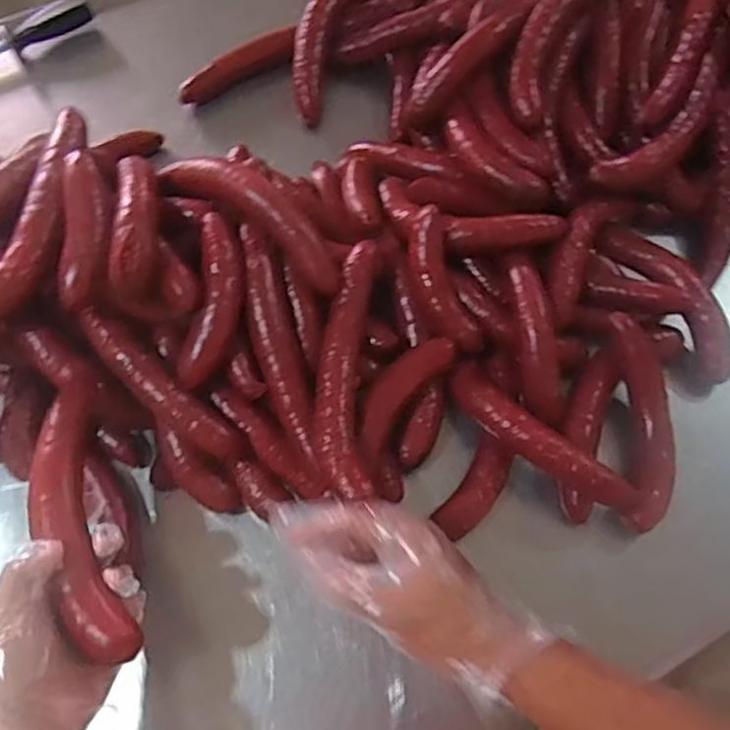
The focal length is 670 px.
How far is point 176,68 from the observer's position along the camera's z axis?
2.936 feet

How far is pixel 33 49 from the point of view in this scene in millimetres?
898

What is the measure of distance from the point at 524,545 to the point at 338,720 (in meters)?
0.23

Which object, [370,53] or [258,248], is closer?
[258,248]

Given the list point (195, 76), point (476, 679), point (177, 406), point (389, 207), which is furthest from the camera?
point (195, 76)

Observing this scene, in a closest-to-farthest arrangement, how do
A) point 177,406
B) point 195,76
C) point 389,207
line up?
point 177,406 → point 389,207 → point 195,76

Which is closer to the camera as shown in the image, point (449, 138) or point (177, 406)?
point (177, 406)

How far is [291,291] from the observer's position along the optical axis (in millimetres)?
661

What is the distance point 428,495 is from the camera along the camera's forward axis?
2.264ft

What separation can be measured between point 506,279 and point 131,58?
1.951 ft

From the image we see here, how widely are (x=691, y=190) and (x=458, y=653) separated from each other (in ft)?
2.00

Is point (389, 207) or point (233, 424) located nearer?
point (233, 424)

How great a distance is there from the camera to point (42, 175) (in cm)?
62.3

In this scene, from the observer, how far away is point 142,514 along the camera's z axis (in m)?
0.67

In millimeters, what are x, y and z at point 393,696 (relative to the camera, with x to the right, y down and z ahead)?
(26, 304, 617)

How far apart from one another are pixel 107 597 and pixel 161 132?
580 mm

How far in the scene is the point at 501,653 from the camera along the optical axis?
44.6 cm

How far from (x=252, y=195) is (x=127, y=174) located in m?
0.12

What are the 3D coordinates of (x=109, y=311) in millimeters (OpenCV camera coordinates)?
(-239, -50, 631)

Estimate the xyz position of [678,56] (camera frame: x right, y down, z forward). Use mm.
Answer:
(365, -359, 785)

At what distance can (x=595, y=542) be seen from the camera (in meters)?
0.67

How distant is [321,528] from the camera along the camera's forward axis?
0.49m

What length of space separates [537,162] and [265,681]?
1.992 ft
